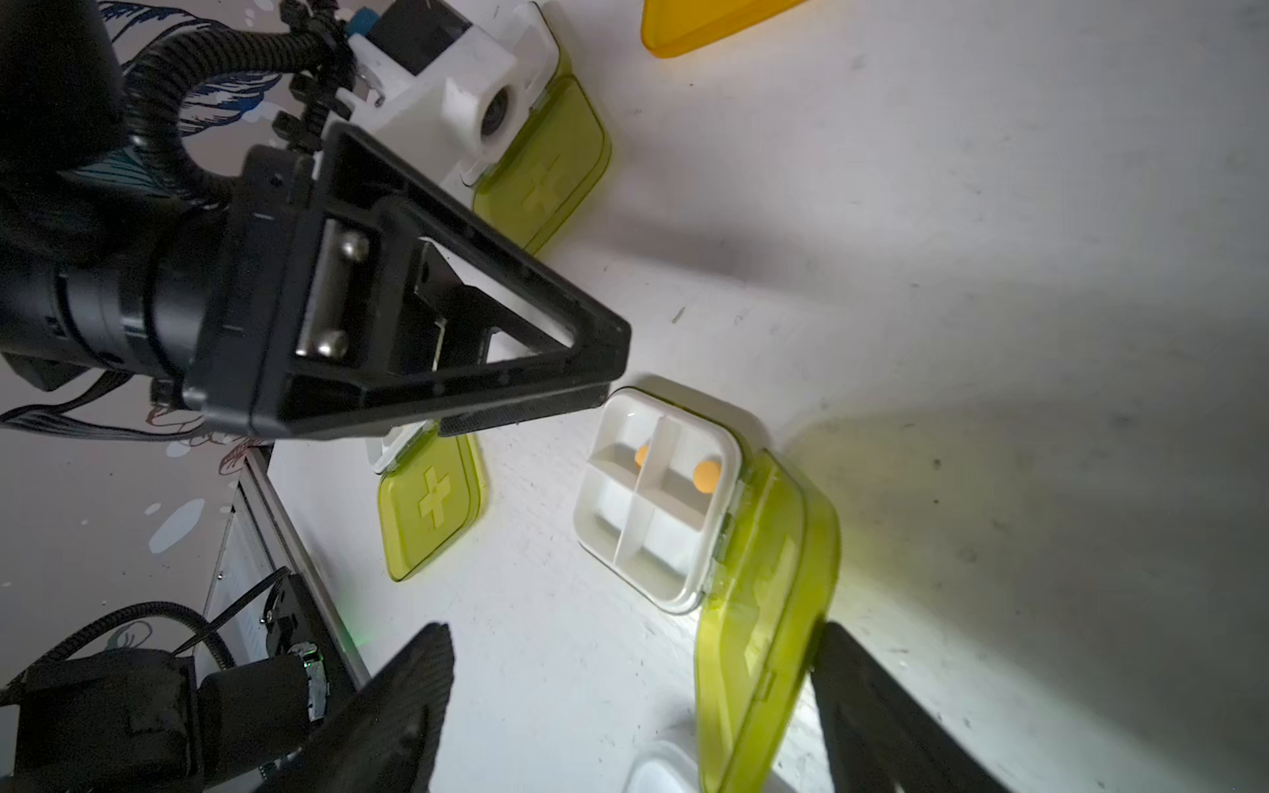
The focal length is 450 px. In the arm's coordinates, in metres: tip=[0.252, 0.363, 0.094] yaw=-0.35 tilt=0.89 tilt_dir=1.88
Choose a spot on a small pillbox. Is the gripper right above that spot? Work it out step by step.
Small pillbox: pixel (655, 497)
Spot straight below the gripper: (772, 584)
Gap right in the image ≈ -0.044 m
Gap up in the image ≈ 0.028 m
Image right, in the arm's axes = (cos(yaw), sin(yaw)) = (cos(-0.35), sin(-0.35)) = (0.939, -0.343)
Image up, in the arm's axes = (-sin(yaw), cos(yaw)) = (0.343, 0.939)
Move = gap right × image right + gap up × image up = -0.044 × (0.939, -0.343) + 0.028 × (0.343, 0.939) = (-0.032, 0.041) m
Goal = tip + move = (0.252, 0.363) + (-0.032, 0.041) = (0.220, 0.404) m
Distance to move = √((-0.032)² + 0.041²) = 0.052 m
Lined up (within 0.02 m)? 0.052 ≥ 0.02, so no
